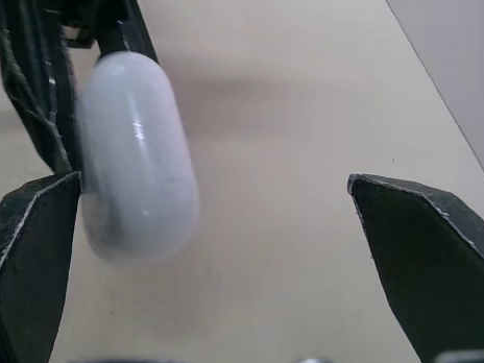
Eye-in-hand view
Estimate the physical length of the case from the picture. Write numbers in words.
Five centimetres.
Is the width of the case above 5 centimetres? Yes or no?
No.
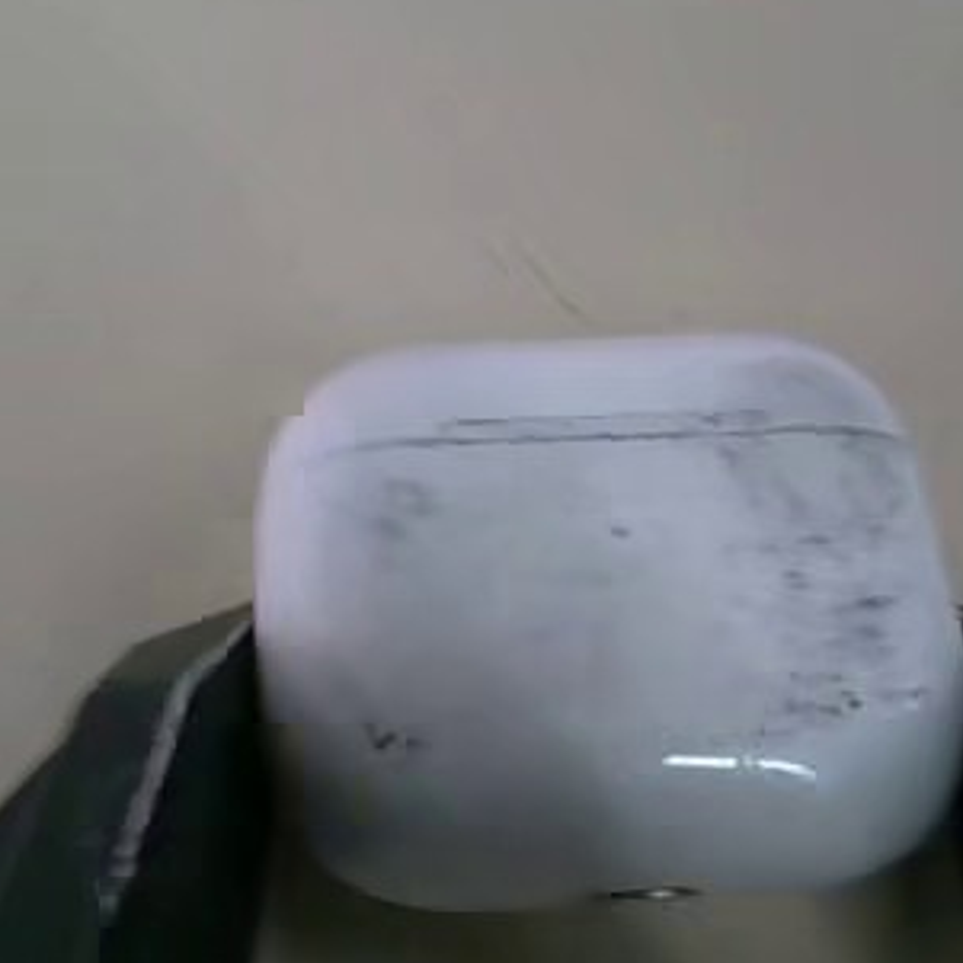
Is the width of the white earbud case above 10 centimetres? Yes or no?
No.
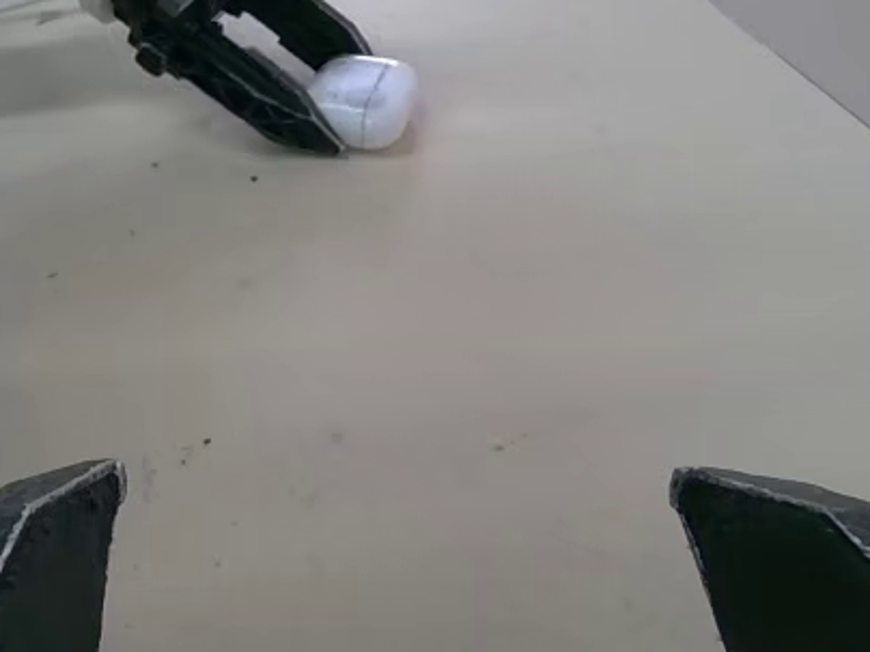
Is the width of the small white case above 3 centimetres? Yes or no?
Yes.
